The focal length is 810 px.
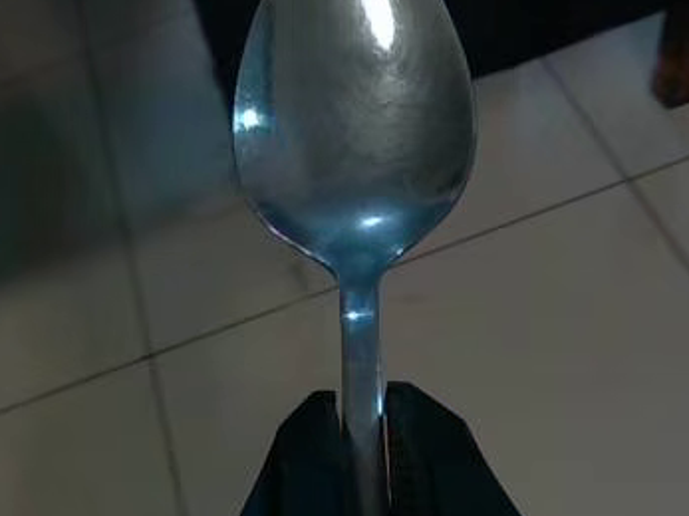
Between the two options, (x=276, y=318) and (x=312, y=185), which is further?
(x=276, y=318)

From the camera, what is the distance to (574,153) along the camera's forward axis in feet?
3.260

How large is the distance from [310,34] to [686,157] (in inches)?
36.61

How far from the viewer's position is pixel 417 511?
81mm

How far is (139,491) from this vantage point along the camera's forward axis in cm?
79.9

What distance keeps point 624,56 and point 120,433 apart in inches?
30.87

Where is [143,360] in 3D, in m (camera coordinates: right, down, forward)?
(-0.229, 0.117, 0.896)

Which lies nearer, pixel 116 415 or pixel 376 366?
pixel 376 366

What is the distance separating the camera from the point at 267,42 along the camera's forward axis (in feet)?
0.414

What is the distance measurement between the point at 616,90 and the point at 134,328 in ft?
2.174

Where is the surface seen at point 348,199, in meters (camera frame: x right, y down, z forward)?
(0.000, -0.008, 0.118)

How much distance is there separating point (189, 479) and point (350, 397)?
743 millimetres

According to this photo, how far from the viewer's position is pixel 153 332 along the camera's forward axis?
3.007 feet

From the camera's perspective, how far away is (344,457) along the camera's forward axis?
0.088 m

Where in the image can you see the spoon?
[356,108]

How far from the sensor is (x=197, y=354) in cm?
89.2

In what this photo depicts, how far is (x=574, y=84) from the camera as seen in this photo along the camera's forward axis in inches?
41.97
